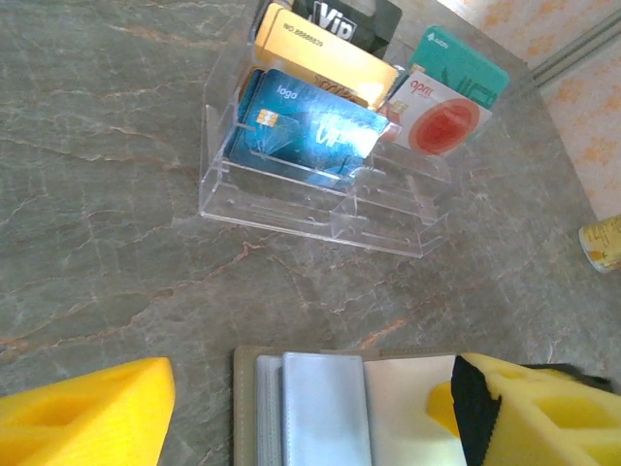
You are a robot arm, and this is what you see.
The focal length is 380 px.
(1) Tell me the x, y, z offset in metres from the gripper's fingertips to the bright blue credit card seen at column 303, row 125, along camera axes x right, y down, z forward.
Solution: [-0.003, -0.098, 0.130]
